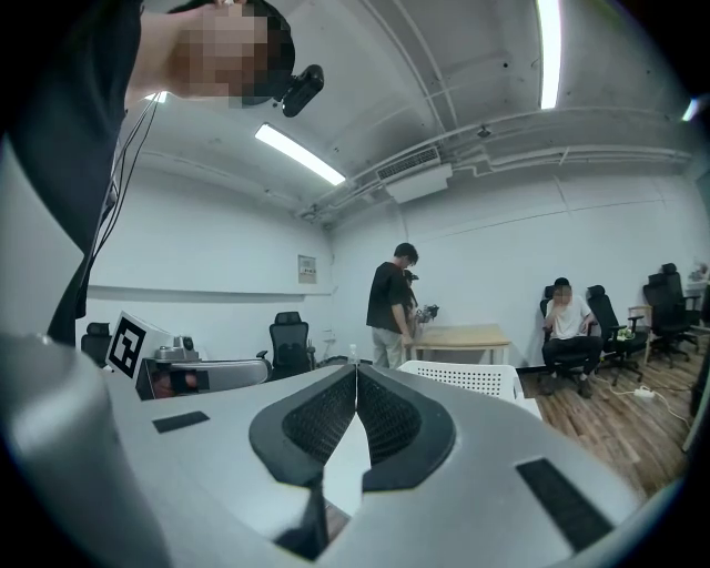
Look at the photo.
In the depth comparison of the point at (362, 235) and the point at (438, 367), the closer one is the point at (438, 367).
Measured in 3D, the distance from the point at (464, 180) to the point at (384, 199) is 1.5 m.
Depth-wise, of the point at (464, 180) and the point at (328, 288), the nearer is the point at (464, 180).
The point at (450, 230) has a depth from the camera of 2.4 m.
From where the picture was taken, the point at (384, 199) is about 3.0 m away.
